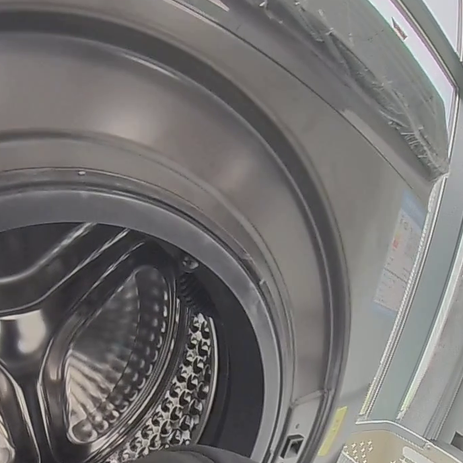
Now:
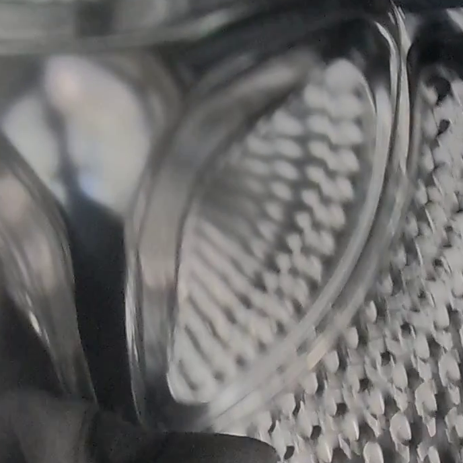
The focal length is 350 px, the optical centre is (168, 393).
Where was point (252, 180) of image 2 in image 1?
[95, 334]
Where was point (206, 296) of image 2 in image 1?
[81, 389]
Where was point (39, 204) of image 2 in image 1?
[1, 363]
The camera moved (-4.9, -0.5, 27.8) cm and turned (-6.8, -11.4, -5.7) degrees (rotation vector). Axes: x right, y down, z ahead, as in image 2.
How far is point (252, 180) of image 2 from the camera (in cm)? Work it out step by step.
In image 1: (95, 334)
Lens distortion: too large to triangulate
Depth by eye ≈ 20.7 cm
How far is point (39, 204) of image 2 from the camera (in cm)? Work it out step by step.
In image 1: (1, 363)
Lens distortion: too large to triangulate
Depth by eye ≈ 16.7 cm
